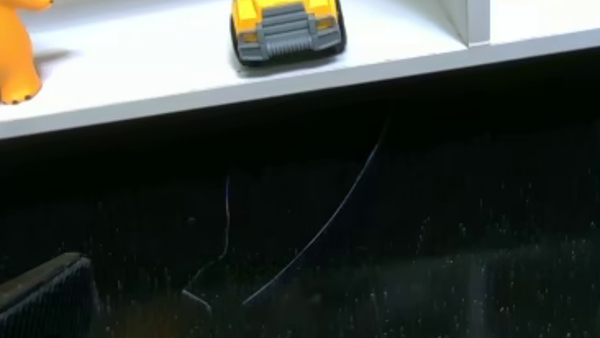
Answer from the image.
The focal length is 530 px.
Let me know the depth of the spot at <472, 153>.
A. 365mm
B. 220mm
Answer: A
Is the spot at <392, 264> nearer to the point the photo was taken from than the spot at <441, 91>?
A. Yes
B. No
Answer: A
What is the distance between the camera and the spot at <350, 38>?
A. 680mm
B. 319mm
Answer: B
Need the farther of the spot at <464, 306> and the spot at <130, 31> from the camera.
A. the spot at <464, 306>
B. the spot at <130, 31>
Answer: B
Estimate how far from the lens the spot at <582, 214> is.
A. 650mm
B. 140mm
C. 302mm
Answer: C
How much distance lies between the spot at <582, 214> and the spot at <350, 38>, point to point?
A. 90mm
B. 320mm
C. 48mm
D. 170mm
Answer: D
